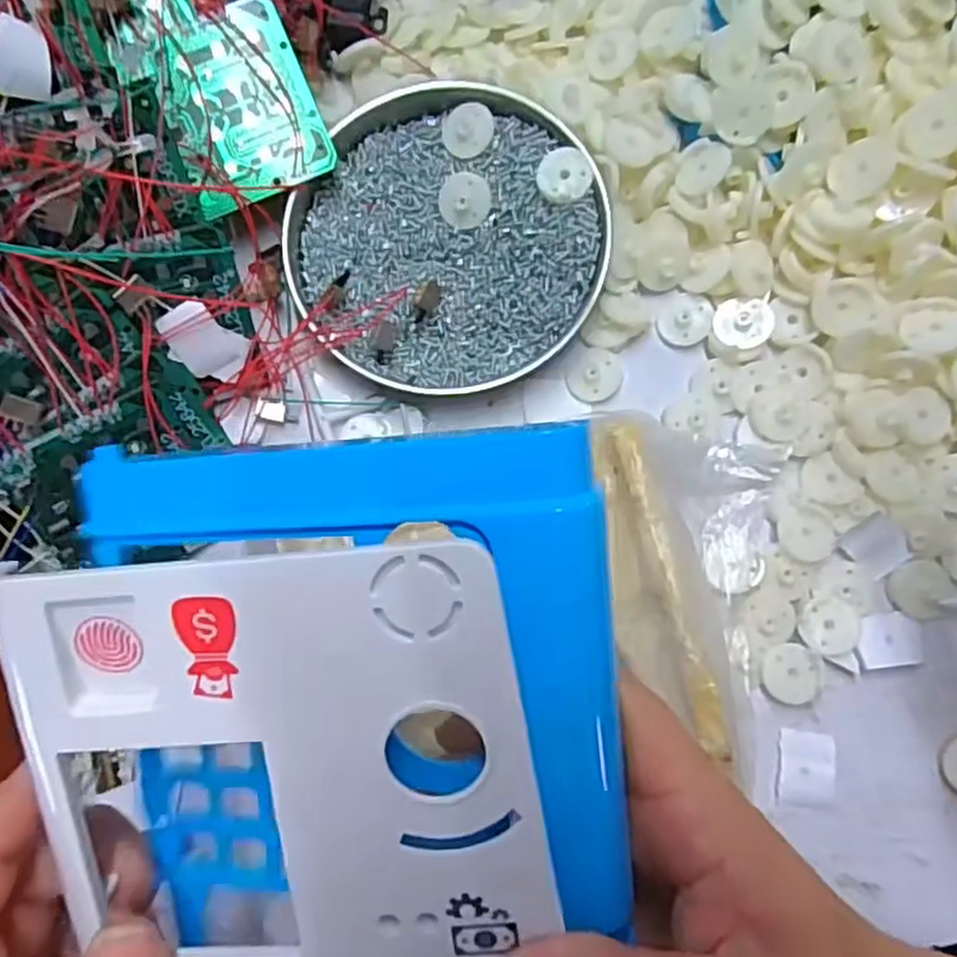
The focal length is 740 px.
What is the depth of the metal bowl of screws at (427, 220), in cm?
32.0
